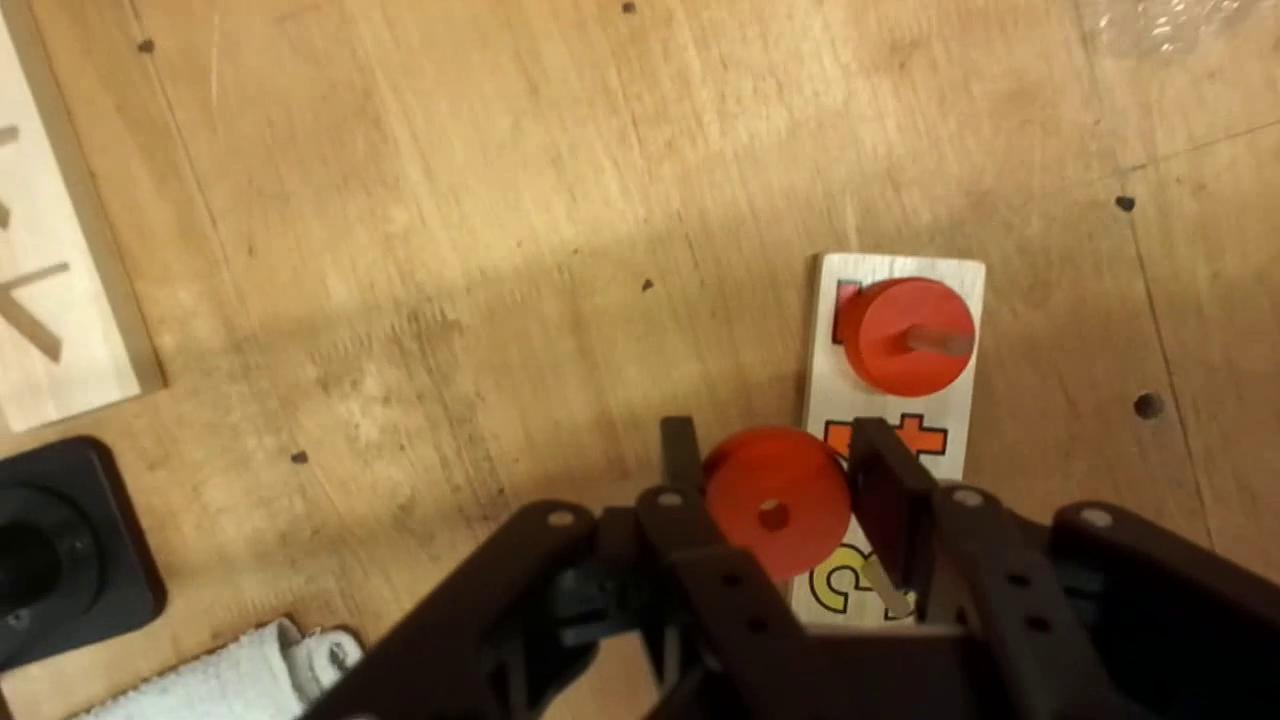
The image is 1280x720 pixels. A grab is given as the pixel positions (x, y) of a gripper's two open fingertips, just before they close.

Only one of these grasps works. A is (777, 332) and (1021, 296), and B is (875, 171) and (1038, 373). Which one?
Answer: A

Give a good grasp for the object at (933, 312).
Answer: [[883, 423], [920, 246]]

